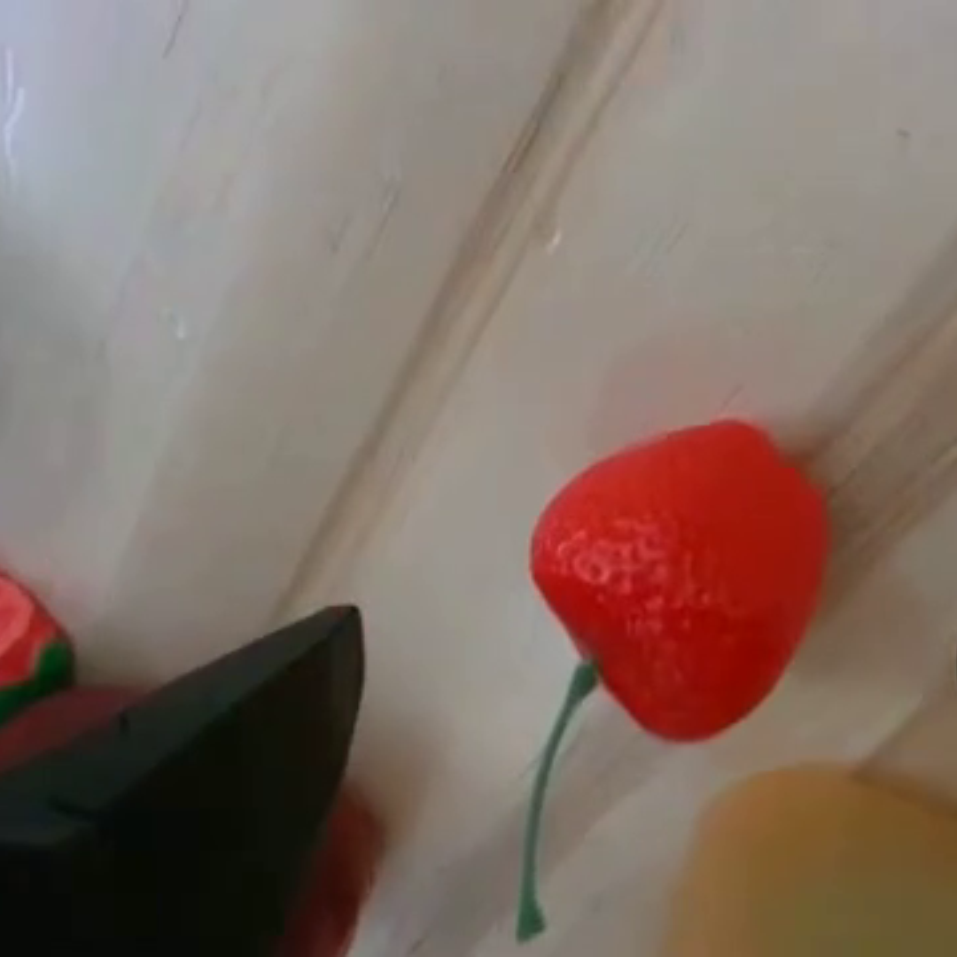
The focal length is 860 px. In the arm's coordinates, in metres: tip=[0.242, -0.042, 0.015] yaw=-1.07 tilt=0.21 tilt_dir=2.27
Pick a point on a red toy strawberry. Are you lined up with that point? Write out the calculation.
Red toy strawberry: at (681, 575)
Spot straight below the gripper: (669, 636)
Offset right in the image ≈ 0.000 m
Offset up in the image ≈ 0.009 m
Image right, in the arm's axes = (cos(yaw), sin(yaw)) = (cos(-1.07), sin(-1.07)) = (0.480, -0.877)
Image up, in the arm's axes = (-sin(yaw), cos(yaw)) = (0.877, 0.480)
Move = offset right × image right + offset up × image up = 0.000 × (0.480, -0.877) + 0.009 × (0.877, 0.480) = (0.008, 0.004) m
Target = tip + move = (0.242, -0.042) + (0.008, 0.004) = (0.250, -0.038) m
Distance to move = √(0.008² + 0.004²) = 0.009 m
Lined up (within 0.02 m)? 0.009 < 0.02, so yes
